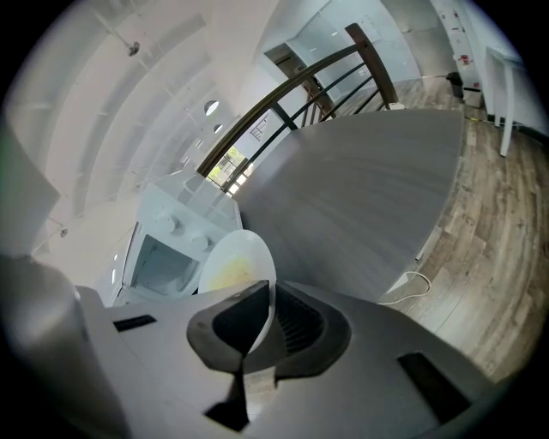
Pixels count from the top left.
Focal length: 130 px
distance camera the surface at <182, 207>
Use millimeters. 227 millimeters
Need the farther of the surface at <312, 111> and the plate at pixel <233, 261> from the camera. The surface at <312, 111>
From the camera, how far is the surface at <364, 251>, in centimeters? 14.3 centimeters
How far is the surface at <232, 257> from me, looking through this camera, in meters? 0.160 meters
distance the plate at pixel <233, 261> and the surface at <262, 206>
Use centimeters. 27.7 centimeters
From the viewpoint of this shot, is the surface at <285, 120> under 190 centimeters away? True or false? True
